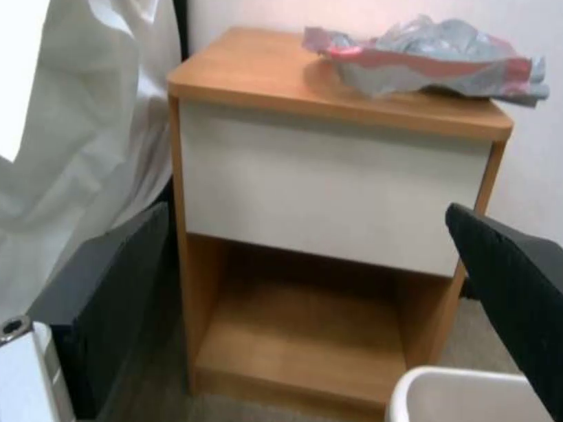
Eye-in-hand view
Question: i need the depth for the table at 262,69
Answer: 0.435m

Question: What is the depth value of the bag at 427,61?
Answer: 0.330m

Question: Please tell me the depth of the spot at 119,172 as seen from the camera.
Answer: 0.408m

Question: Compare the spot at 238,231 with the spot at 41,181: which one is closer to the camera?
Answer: The spot at 41,181

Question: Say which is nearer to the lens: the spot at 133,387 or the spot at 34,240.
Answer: The spot at 34,240

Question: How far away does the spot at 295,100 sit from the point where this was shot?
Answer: 0.358m

